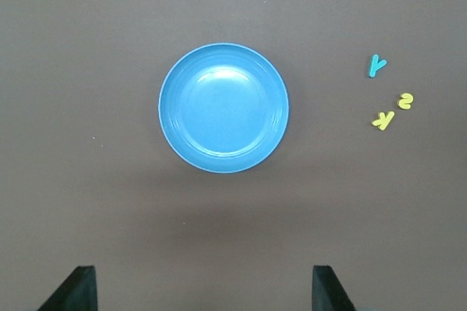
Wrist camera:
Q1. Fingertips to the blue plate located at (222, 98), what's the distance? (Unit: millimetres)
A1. Approximately 423 mm.

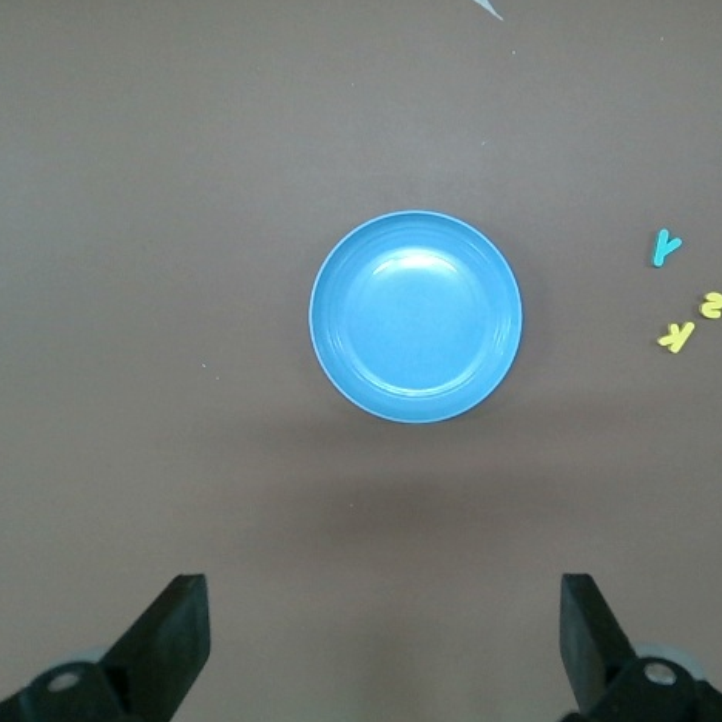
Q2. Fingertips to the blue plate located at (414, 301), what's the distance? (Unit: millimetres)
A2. Approximately 423 mm.

